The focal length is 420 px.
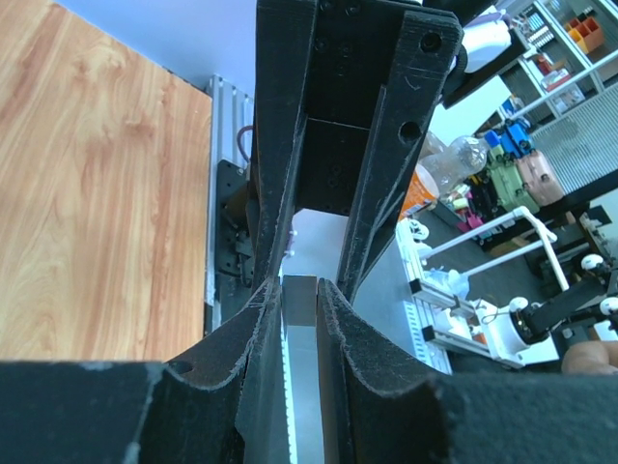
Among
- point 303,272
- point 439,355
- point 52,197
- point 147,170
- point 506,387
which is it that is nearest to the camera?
point 506,387

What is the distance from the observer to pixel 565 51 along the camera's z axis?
14.405 ft

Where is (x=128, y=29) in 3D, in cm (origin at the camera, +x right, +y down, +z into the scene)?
(-29.4, -33.0, 67.3)

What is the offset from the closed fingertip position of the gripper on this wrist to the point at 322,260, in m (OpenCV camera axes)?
(0.027, 0.031, 0.586)

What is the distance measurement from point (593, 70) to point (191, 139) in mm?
4864

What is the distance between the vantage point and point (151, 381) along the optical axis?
3.3cm

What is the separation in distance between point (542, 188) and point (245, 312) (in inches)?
175.23

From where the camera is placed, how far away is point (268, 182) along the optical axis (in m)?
0.16

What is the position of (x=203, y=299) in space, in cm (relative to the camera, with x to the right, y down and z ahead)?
(-13.1, 8.3, 51.2)

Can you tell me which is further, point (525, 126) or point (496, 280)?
point (525, 126)

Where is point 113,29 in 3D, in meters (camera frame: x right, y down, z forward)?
(-0.317, -0.328, 0.668)

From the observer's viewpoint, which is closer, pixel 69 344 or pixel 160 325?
pixel 69 344

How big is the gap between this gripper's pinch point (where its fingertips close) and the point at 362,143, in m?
0.08

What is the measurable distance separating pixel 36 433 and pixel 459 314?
3.503 feet

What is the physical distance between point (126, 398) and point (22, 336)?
1.332 feet

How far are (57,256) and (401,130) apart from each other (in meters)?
0.38

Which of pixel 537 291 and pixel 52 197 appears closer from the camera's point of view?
pixel 52 197

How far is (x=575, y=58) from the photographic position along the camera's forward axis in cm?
430.6

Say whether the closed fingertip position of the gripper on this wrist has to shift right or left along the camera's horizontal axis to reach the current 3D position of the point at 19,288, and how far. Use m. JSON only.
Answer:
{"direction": "left", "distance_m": 0.258}

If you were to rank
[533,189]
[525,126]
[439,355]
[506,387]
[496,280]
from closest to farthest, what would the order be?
[506,387]
[439,355]
[496,280]
[533,189]
[525,126]

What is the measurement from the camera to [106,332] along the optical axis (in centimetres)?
40.8

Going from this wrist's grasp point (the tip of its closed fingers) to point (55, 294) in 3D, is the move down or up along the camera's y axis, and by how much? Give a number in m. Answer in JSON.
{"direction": "down", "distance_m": 0.040}

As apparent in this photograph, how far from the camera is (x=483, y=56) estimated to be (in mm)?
435

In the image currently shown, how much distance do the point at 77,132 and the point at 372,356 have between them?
52.5 cm

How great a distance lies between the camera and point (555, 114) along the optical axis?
437.6cm

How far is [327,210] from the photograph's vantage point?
0.22 metres

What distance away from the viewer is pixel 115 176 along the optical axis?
504 millimetres
